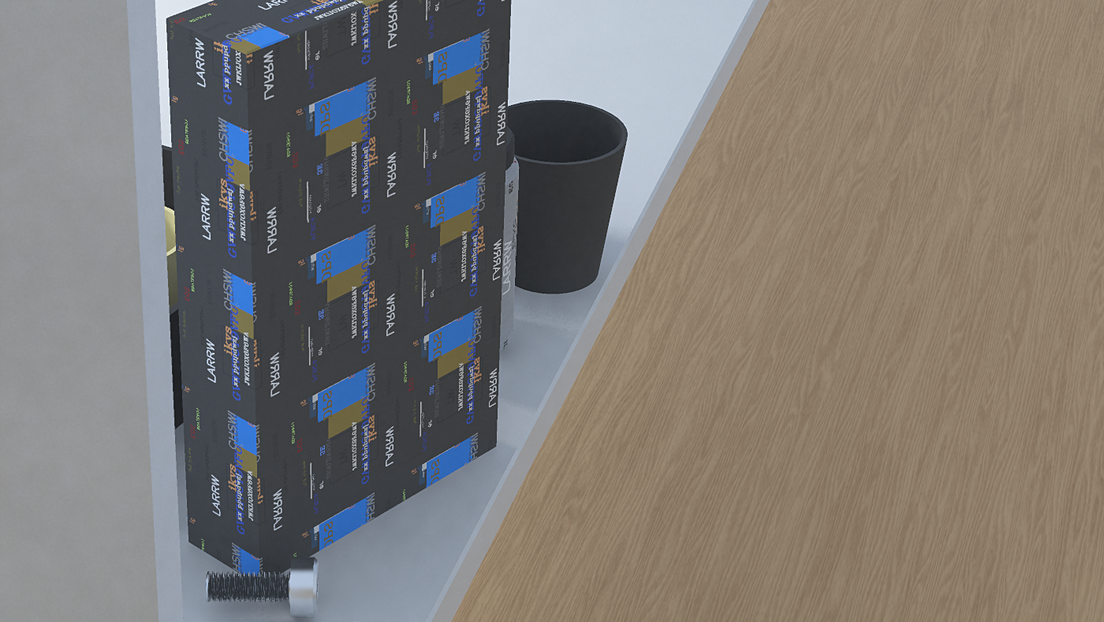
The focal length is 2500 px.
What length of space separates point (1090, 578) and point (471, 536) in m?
1.150

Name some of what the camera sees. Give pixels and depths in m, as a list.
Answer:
- box (333, 260): 1.235 m
- cup (564, 191): 1.507 m

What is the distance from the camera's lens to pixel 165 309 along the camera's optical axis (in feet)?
2.650

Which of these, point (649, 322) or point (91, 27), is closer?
point (91, 27)

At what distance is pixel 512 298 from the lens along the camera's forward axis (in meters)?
1.481

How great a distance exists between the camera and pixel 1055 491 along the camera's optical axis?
245.8 cm

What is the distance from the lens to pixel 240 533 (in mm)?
1280

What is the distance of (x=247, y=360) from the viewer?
4.005 feet

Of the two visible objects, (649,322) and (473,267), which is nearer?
(473,267)

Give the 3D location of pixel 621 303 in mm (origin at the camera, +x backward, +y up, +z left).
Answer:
(-2738, 8, -76)

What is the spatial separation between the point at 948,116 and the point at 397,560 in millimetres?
1987

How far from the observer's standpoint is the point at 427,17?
1.222m

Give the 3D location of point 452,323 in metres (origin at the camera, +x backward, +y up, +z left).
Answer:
(-1.330, -0.007, 0.053)

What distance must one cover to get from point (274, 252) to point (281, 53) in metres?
0.103

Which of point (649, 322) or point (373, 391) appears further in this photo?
point (649, 322)

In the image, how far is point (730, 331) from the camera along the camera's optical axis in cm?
269.6

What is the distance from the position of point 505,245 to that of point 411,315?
160 mm

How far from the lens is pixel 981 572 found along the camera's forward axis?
7.669ft
